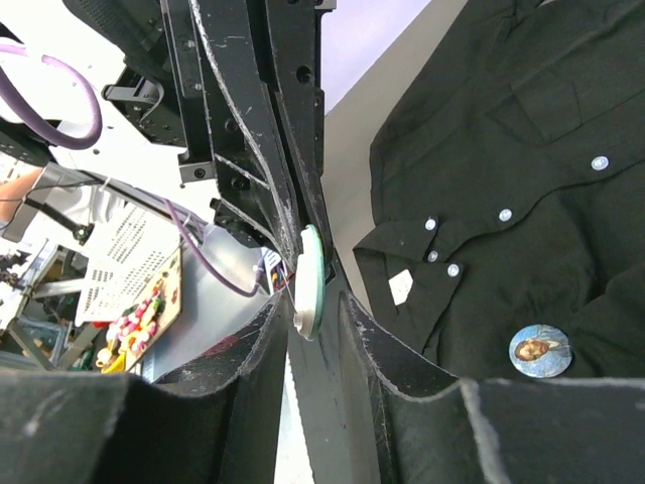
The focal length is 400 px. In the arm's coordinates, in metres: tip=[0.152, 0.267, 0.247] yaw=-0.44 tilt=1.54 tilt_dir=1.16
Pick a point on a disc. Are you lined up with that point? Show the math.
Disc: at (310, 277)
Where the gripper would land if lowered straight down: (312, 298)
Error right in the image ≈ 0.013 m
Error up in the image ≈ -0.003 m
Image right, in the arm's axes = (cos(yaw), sin(yaw)) = (cos(-0.44), sin(-0.44)) = (0.905, -0.426)
Image up, in the arm's axes = (-sin(yaw), cos(yaw)) = (0.426, 0.905)
Move = error right × image right + error up × image up = 0.013 × (0.905, -0.426) + (-0.003) × (0.426, 0.905) = (0.010, -0.008) m
New position = tip + move = (0.152, 0.267) + (0.010, -0.008) = (0.162, 0.259) m
Distance to move = √(0.010² + (-0.008)²) = 0.013 m
Lined up (within 0.02 m)? 0.013 < 0.02, so yes
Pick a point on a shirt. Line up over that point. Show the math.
Shirt: at (494, 311)
Where the gripper would land if lowered straight down: (312, 298)
Error right in the image ≈ -0.002 m
Error up in the image ≈ 0.083 m (measured parallel to the ground, though from here the point appears below the landing spot)
Image right, in the arm's axes = (cos(yaw), sin(yaw)) = (cos(-0.44), sin(-0.44)) = (0.905, -0.426)
Image up, in the arm's axes = (-sin(yaw), cos(yaw)) = (0.426, 0.905)
Move = error right × image right + error up × image up = -0.002 × (0.905, -0.426) + 0.083 × (0.426, 0.905) = (0.034, 0.076) m
New position = tip + move = (0.152, 0.267) + (0.034, 0.076) = (0.186, 0.343) m
Distance to move = √(0.034² + 0.076²) = 0.083 m
Lined up before moving (within 0.02 m)? 0.083 ≥ 0.02, so no
